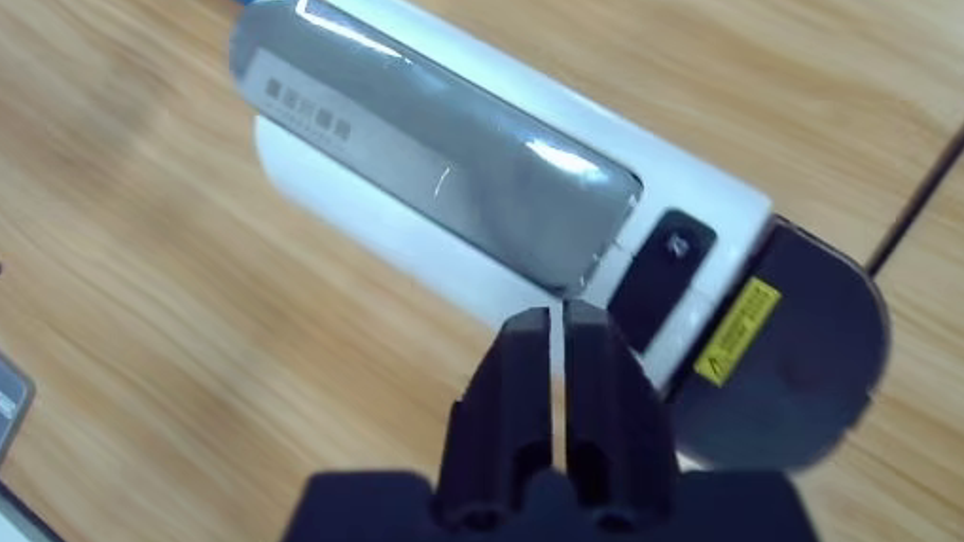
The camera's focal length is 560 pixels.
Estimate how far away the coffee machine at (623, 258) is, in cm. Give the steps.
Real size ≈ 28.4 cm
Edges: (245, 13), (860, 412)
Apparent size = √((860 - 245)² + (412 - 13)²) = 733 px
Distance from the camera = focal length × real size / apparent size = 560 × 28.4 / 733 = 21.7 cm
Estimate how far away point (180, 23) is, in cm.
48.2
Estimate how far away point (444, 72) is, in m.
0.21
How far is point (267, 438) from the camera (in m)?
0.46
